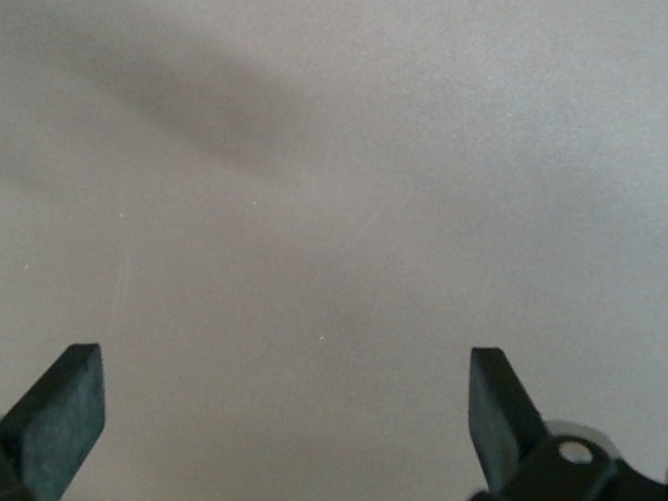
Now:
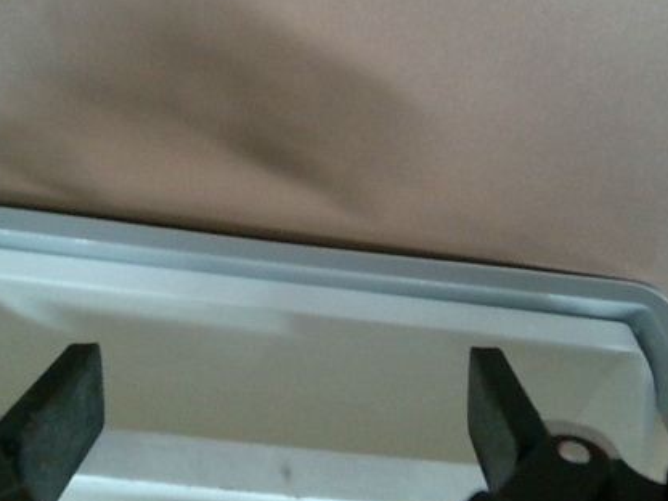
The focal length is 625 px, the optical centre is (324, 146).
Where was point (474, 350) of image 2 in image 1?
on the gripper
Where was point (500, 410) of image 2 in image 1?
on the gripper
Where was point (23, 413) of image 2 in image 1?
on the gripper
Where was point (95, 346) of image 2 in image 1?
on the gripper
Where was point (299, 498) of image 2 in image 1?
out of view
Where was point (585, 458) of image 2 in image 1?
on the gripper
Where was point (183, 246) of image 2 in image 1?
out of view
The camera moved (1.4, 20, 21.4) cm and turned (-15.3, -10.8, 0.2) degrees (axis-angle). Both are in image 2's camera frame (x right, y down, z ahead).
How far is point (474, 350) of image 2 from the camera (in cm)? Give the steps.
Match in image 1: it moves with the camera, so can't triangulate
Depth ≈ 14.8 cm
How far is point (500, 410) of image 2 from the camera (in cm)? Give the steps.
Match in image 1: it moves with the camera, so can't triangulate
Depth ≈ 12.3 cm
